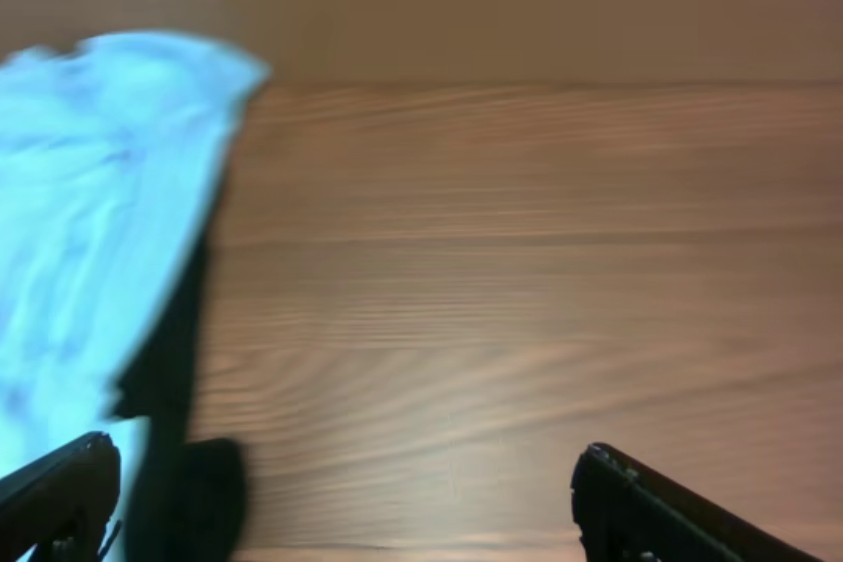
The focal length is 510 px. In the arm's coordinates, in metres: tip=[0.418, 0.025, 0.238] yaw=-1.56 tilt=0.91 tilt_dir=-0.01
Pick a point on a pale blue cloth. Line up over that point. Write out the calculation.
Pale blue cloth: at (61, 149)
Going straight down, the gripper lands at: (333, 509)
Error right in the image ≈ -0.210 m
Error up in the image ≈ 0.243 m
Image right, in the arm's axes = (cos(yaw), sin(yaw)) = (cos(-1.56), sin(-1.56)) = (0.011, -1.000)
Image up, in the arm's axes = (-sin(yaw), cos(yaw)) = (1.000, 0.011)
Move = error right * image right + error up * image up = -0.210 * (0.011, -1.000) + 0.243 * (1.000, 0.011) = (0.241, 0.213) m
New position = tip + move = (0.418, 0.025) + (0.241, 0.213) = (0.659, 0.238) m
Length of the move = sqrt(0.241^2 + 0.213^2) = 0.322 m
Lined up before the move (within 0.02 m)? 0.322 >= 0.02, so no
